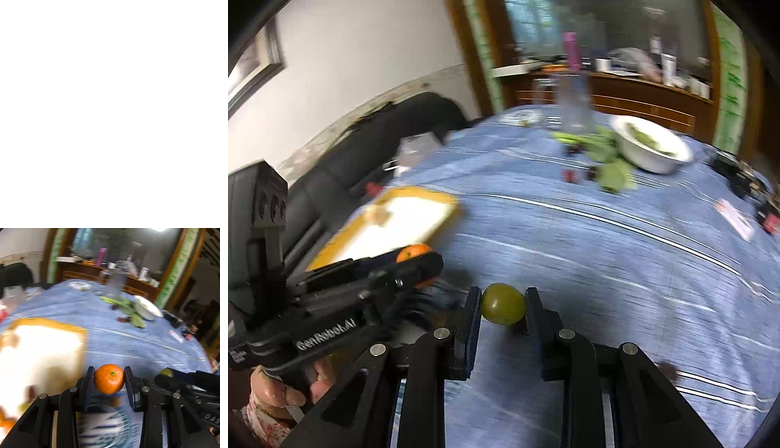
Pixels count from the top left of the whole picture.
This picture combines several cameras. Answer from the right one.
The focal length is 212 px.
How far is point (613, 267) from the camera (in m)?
0.197
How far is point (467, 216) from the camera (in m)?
0.301
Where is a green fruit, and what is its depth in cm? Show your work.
Pixel: (503, 304)
Edges: (500, 324), (507, 283)
Apparent size = √((507 − 500)² + (324 − 283)²) = 42 px
Actual size ≈ 2.3 cm
Distance = focal length × actual size / apparent size = 212 × 2.3 / 42 = 11.6 cm
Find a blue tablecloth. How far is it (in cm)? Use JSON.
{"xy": [608, 241], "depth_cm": 21.8}
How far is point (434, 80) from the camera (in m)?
1.168
